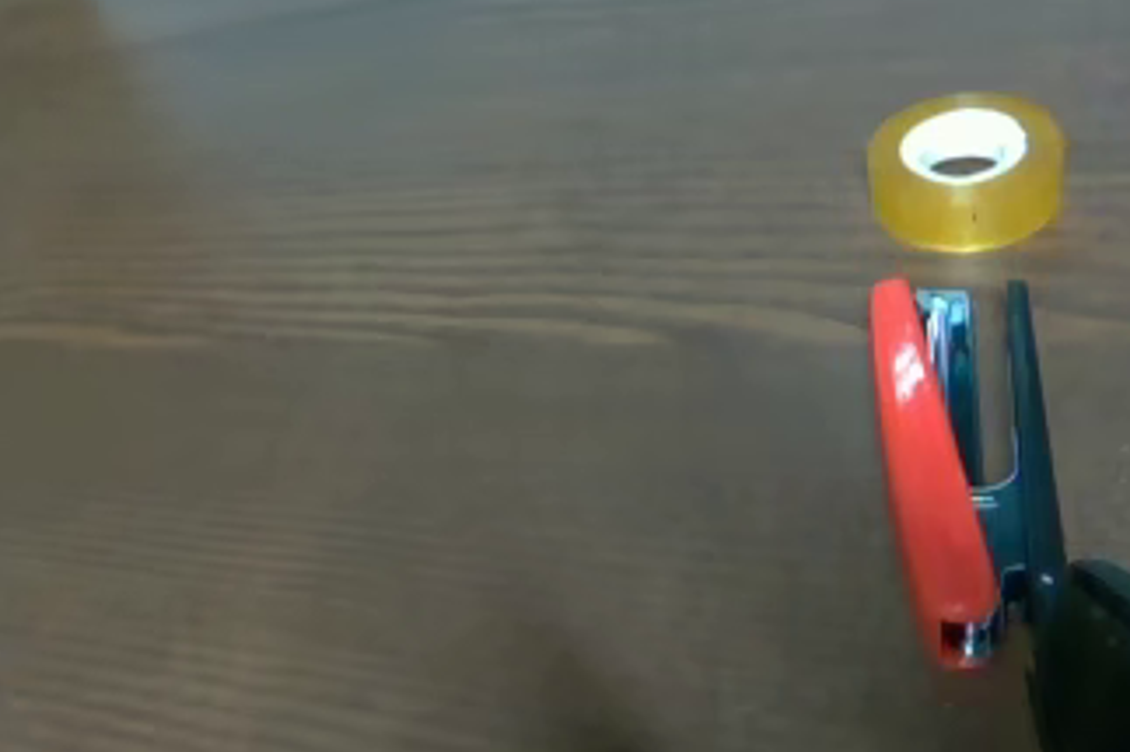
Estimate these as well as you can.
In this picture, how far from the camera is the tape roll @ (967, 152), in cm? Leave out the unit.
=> 34.3
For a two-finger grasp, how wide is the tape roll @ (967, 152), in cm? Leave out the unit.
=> 5.3
